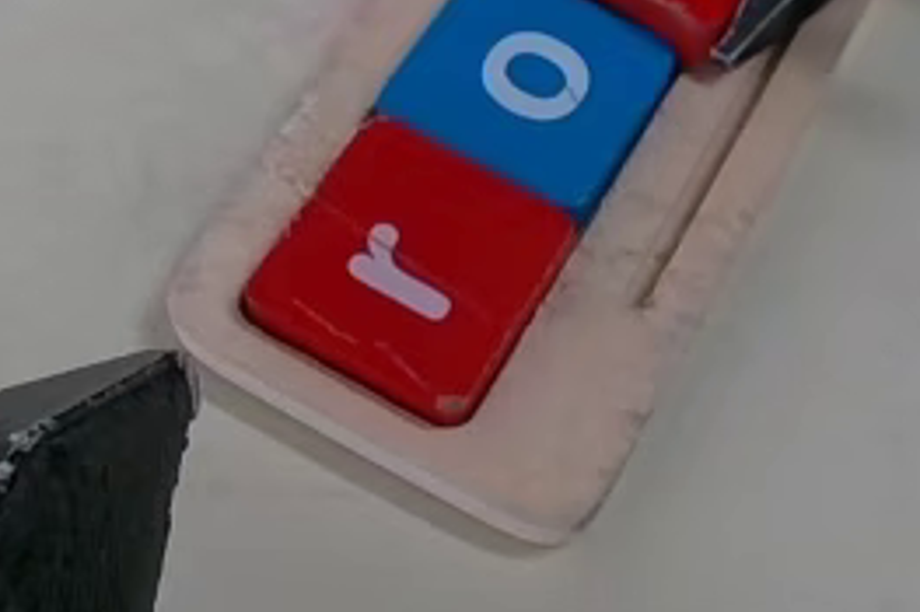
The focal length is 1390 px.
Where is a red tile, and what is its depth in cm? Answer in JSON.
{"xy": [414, 271], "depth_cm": 17.4}
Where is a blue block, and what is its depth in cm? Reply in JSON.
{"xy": [522, 78], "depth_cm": 18.7}
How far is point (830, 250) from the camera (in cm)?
18.6
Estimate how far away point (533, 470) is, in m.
0.168
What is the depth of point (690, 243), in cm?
18.4
